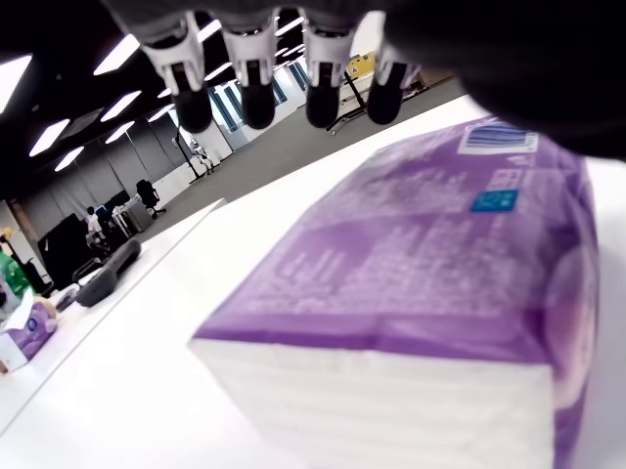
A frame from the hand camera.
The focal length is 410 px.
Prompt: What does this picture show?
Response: A robotic hand with dark fingertips hovers near a purple and white package on a white table in a large indoor room.

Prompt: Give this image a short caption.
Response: Robotic hand above a purple package

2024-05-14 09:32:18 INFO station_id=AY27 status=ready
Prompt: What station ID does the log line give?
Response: AY27

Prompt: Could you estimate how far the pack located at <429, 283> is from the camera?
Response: 2.8 in

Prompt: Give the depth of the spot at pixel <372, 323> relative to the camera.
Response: 2.7 in

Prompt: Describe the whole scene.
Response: A purple package with white sides, which looks like a pack of tissues, lies on a white tabletop below the dark-tipped fingers of a robotic hand. Further along on the left are a dark handheld-looking object and another purple and white item. Behind them is a large room with a grey floor, bright ceiling lights, an office chair and someone or something seated near a desk.

